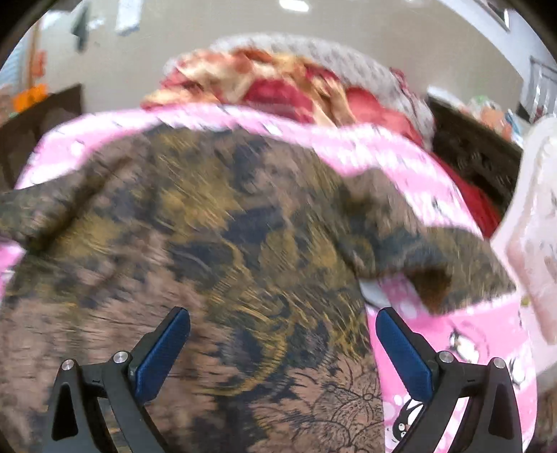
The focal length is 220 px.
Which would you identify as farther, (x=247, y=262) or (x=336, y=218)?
(x=336, y=218)

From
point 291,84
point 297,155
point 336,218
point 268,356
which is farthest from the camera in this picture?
point 291,84

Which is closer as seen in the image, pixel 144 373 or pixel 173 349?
pixel 144 373

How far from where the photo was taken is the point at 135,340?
12.2 cm

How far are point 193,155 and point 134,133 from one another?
144mm

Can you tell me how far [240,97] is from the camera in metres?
0.65

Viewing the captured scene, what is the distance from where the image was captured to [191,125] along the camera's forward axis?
1.095ft

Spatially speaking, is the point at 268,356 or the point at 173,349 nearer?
the point at 173,349

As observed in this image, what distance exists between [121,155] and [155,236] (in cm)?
19.1

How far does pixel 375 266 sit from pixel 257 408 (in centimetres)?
14.0

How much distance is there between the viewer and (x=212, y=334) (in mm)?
143

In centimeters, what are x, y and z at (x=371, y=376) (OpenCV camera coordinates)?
(6.6, 10.3, 11.8)

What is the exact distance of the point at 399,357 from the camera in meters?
0.07

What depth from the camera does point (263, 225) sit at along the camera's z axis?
8.87 inches

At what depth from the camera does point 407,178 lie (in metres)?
0.33

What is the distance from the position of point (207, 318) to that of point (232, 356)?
0.118 ft

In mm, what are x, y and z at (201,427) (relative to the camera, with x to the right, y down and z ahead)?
(-47, 118, 85)

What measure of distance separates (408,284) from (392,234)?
0.274ft

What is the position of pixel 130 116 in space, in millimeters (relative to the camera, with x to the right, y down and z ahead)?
(-305, -238, 344)

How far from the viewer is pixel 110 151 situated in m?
0.26

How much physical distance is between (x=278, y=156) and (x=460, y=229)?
0.29 m

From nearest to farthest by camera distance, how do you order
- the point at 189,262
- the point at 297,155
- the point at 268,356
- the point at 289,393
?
1. the point at 289,393
2. the point at 268,356
3. the point at 189,262
4. the point at 297,155

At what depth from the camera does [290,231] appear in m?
0.22
